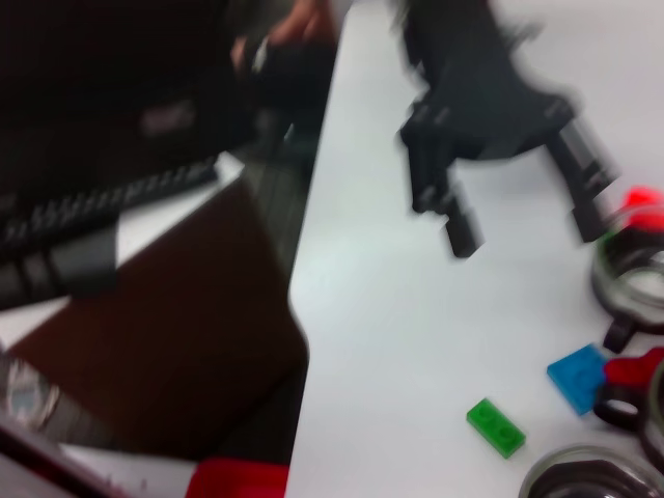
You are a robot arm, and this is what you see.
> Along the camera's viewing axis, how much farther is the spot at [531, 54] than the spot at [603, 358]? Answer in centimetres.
20.1 cm
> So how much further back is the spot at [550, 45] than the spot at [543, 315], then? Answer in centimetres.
16.9 cm
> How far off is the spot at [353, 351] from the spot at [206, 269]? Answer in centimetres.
40.4 cm
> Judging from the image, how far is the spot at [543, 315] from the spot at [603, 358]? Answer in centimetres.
4.9 cm
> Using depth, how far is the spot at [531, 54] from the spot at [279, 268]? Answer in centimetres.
45.4 cm
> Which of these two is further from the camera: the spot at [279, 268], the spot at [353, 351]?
the spot at [279, 268]
